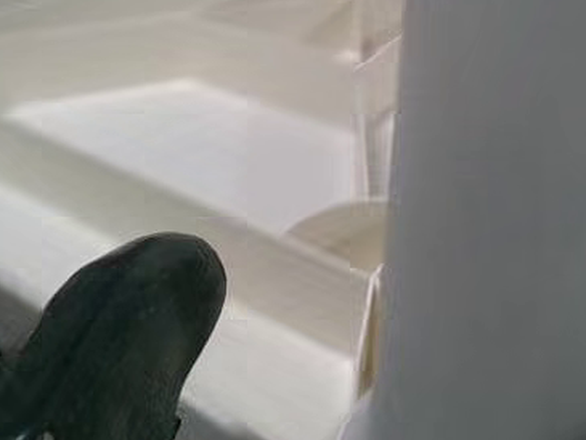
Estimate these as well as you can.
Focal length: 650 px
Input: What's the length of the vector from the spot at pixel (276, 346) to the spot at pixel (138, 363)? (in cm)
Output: 6.8 cm.
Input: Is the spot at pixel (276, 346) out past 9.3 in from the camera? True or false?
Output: False.
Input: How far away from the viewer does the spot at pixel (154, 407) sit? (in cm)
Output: 7.7 cm.
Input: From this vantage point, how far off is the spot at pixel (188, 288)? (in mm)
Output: 88 mm.
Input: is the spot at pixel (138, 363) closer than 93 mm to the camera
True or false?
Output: True.
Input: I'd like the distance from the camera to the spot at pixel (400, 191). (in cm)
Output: 6.5 cm.
